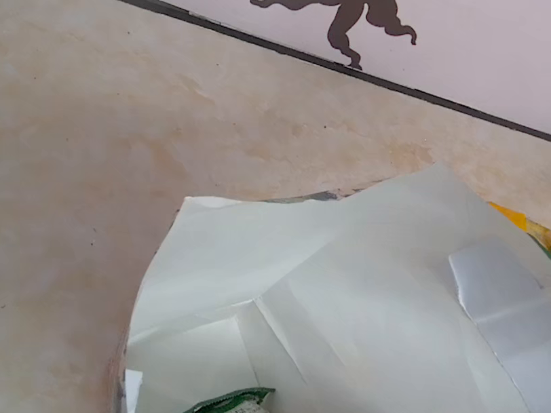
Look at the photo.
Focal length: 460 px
Q: At what distance from the camera does the surface at x=225, y=138 appear? Use millimeters. Tell me briefly.
A: Roughly 505 millimeters.
Q: How much larger is the depth of the surface at x=533, y=44 than that of the surface at x=231, y=119? Use millimeters. Answer in a sentence.
A: That's about 189 millimeters.
Q: in the picture how much farther away the surface at x=205, y=154 is than the surface at x=67, y=411
Use millimeters. Tell me briefly.
A: Roughly 159 millimeters.
Q: Which is further into the scene, the surface at x=315, y=117 or the surface at x=78, y=289? Answer in a sentence.
A: The surface at x=315, y=117 is the more distant one.
Q: Checking: how far is the surface at x=231, y=119 from the surface at x=225, y=138? Use millimeters. Tell me briefly.
A: Estimated: 27 millimeters.
